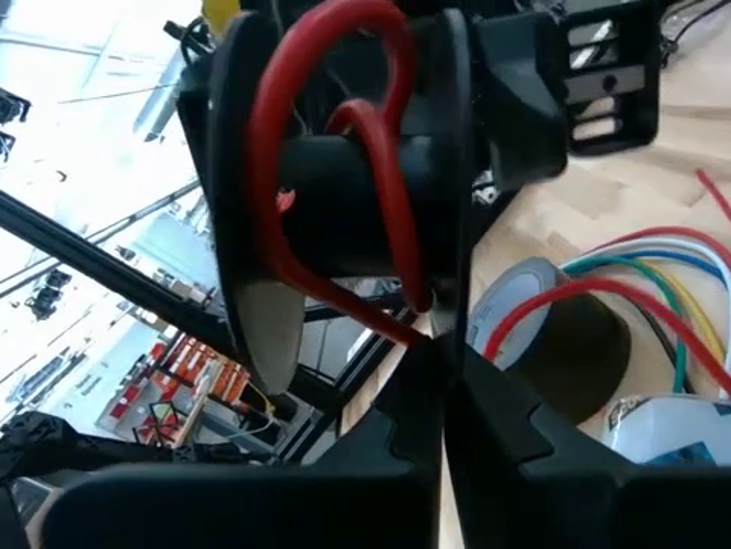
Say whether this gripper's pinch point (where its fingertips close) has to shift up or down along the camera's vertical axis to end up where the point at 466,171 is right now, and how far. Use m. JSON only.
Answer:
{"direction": "up", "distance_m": 0.035}

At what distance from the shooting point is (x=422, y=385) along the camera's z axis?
0.078 m

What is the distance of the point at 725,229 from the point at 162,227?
196.51 inches

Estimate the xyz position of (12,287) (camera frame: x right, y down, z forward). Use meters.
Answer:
(-2.654, 0.098, 3.870)

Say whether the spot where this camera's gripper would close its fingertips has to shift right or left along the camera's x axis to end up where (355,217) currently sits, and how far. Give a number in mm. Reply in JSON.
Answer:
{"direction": "left", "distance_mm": 20}

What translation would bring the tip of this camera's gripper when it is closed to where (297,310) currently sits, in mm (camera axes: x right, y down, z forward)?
(-34, -9, 17)

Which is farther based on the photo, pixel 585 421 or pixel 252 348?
pixel 585 421

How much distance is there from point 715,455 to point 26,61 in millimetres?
4079

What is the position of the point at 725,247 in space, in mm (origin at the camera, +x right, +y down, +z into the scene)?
(233, -17, 302)

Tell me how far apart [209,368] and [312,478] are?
4.168 metres

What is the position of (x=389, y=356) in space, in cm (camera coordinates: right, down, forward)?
(3.7, 12.3, 74.6)

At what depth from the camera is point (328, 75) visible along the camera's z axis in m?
0.164

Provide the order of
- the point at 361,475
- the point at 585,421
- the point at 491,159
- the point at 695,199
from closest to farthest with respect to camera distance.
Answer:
the point at 361,475
the point at 491,159
the point at 585,421
the point at 695,199

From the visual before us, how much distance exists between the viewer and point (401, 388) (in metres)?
0.077

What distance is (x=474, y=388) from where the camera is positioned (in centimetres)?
7.7

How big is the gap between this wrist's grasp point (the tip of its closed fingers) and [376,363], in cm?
66.5

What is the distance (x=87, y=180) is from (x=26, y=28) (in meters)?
1.550

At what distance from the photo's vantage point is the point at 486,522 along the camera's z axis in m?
0.069

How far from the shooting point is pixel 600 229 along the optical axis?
17.38 inches

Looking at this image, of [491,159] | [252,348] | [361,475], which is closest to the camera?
[361,475]

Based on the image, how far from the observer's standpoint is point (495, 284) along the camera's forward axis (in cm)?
39.1

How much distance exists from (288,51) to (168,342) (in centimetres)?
480.0

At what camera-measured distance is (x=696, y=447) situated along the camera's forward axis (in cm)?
15.6

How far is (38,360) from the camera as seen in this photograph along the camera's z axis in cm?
427.3

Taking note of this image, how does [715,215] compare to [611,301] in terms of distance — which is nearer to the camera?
[715,215]

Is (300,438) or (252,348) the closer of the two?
(252,348)

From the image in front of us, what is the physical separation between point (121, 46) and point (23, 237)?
148.95 inches
